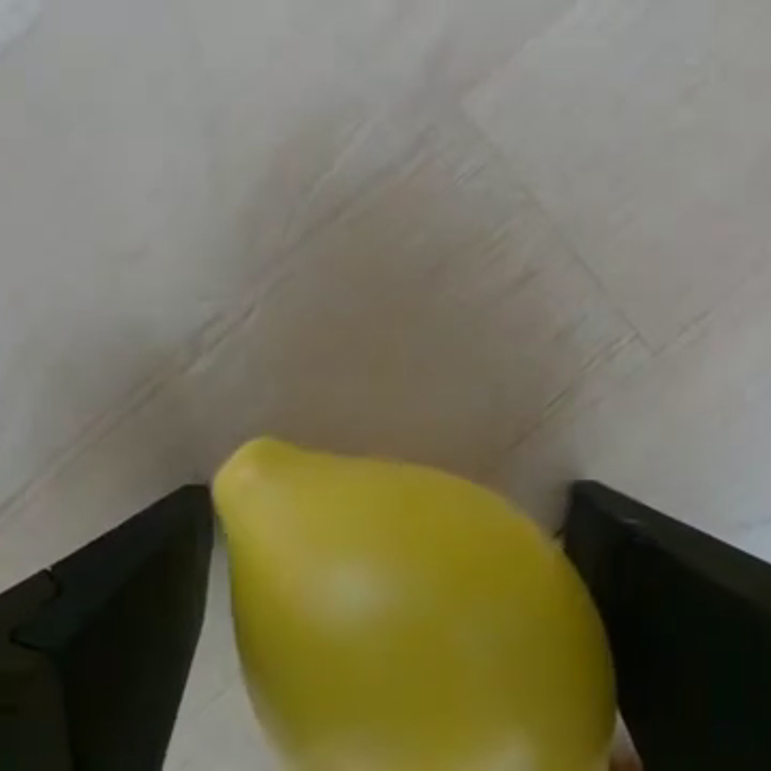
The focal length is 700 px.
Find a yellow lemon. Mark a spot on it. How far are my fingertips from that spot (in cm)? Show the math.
Where the fingertips would meet: at (370, 514), depth ≈ 11.0 cm
Yellow lemon: at (425, 652), depth ≈ 6.6 cm
Ahead = object depth - fingertip depth = 6.6 - 11.0 = -4.4 cm
Right of the fingertips ≈ 0.1 cm
Down from the fingertips ≈ 0.6 cm
Distance = sqrt(ahead^2 + right^2 + down^2) = sqrt((-4.4)^2 + 0.1^2 + 0.6^2) = 4.4 cm
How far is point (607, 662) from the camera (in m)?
0.075
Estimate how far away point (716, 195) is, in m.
0.088
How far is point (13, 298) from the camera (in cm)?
8.9
